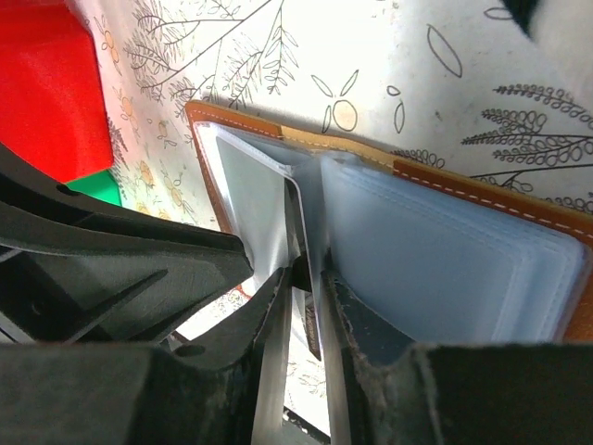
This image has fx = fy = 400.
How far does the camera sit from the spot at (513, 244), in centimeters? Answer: Approximately 8.8 cm.
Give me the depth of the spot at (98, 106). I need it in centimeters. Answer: Close to 26.6 cm.
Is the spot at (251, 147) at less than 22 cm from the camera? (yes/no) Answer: yes
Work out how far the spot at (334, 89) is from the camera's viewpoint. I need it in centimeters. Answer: Its depth is about 11.4 cm.
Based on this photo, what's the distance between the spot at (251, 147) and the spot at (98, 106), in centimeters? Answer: 17.2 cm or so.
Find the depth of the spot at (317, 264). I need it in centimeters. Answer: It's 14.3 cm away.
